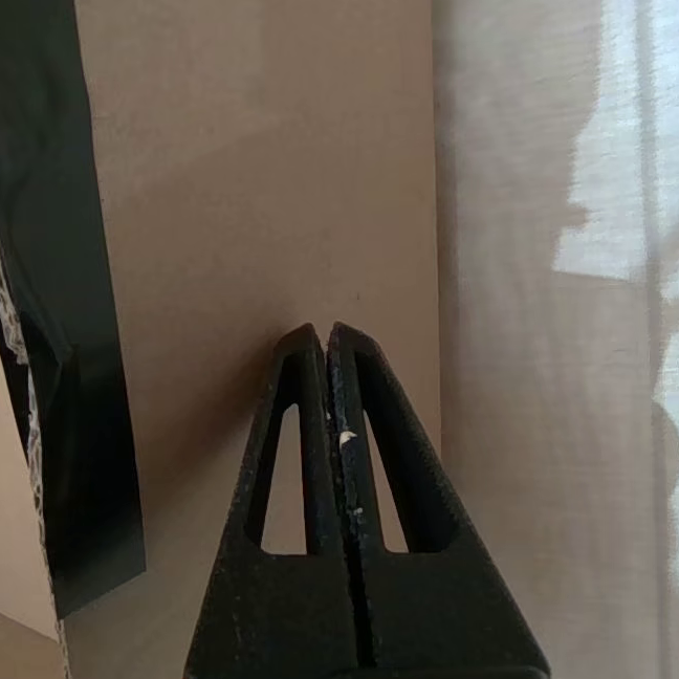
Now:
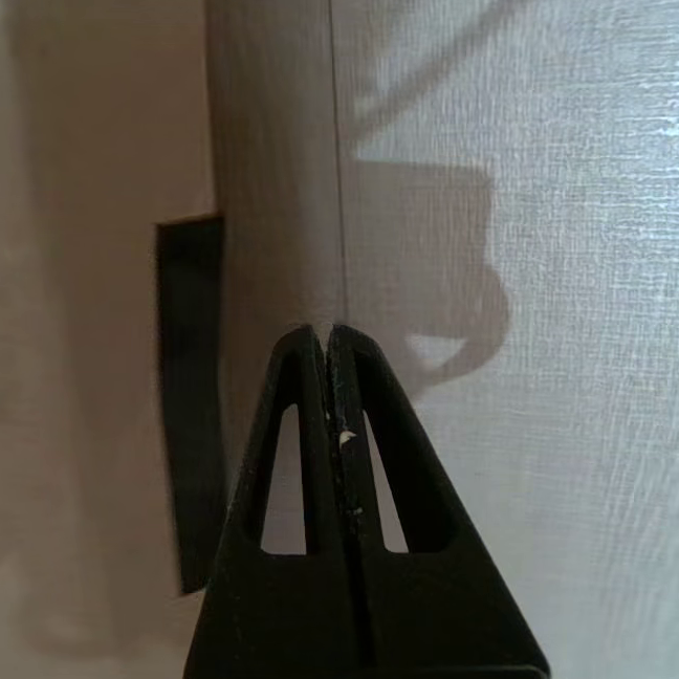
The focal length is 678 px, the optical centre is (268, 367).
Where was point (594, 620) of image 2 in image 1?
out of view
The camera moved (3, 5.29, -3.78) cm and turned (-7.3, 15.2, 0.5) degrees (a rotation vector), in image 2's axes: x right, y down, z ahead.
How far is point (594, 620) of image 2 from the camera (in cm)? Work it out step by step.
In image 1: out of view, so can't triangulate
Depth by eye ≈ 25.7 cm
